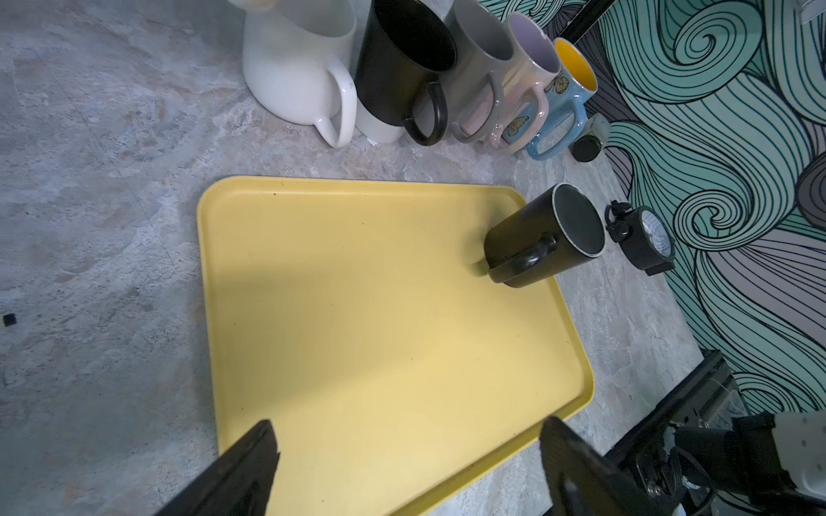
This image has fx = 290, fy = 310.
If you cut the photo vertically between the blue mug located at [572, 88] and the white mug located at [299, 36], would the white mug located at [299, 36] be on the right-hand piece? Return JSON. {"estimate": "no"}
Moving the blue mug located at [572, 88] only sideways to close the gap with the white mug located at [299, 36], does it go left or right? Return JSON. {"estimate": "left"}
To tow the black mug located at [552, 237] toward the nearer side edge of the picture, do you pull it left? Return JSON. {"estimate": "no"}
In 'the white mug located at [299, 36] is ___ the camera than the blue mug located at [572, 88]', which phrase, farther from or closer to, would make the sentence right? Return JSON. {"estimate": "closer to"}
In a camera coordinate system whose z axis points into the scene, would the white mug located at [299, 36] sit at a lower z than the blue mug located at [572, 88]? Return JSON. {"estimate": "yes"}
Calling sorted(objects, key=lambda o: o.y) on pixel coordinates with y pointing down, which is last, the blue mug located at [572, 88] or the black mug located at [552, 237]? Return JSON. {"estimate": "the black mug"}
